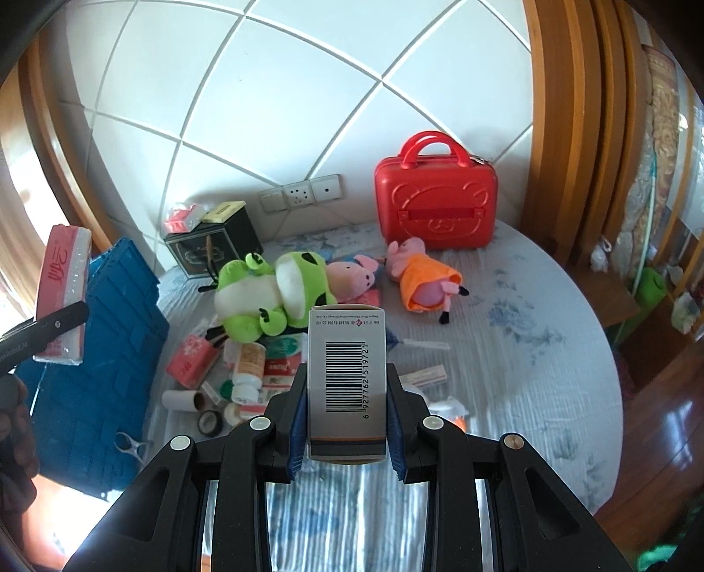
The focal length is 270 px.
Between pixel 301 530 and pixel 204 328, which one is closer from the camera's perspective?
pixel 301 530

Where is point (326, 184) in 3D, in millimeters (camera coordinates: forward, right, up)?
(747, -60, 345)

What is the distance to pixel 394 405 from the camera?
0.304 ft

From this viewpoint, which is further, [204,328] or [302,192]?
[302,192]

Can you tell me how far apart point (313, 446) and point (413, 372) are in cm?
40.9

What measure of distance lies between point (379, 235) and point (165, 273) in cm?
84.3

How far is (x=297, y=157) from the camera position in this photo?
27.17 inches

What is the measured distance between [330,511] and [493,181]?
722mm

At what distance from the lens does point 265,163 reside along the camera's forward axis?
697mm

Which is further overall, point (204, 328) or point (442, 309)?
point (204, 328)

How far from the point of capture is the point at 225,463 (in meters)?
0.061

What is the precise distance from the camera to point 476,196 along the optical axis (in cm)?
53.7

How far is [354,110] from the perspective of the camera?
0.593 m

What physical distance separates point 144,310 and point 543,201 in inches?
46.26

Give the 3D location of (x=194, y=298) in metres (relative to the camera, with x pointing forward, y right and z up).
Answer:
(0.756, -0.475, 0.010)

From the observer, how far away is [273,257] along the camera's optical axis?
80.9cm

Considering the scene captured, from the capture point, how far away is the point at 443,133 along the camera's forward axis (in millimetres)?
525
